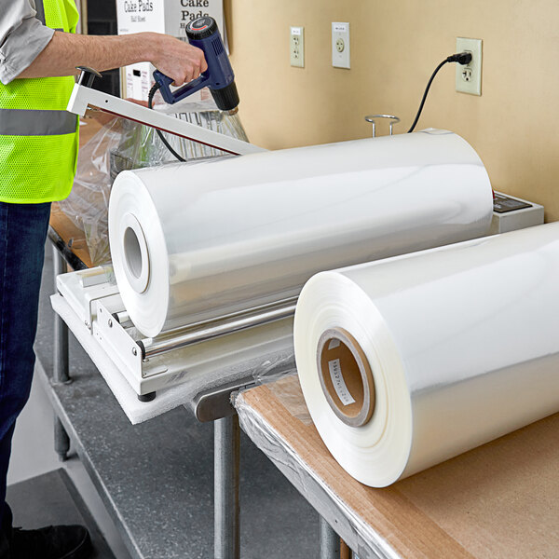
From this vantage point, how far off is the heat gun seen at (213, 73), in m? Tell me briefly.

About 1.66 meters from the camera.

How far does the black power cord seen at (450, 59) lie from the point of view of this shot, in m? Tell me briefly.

1.60 meters or so.

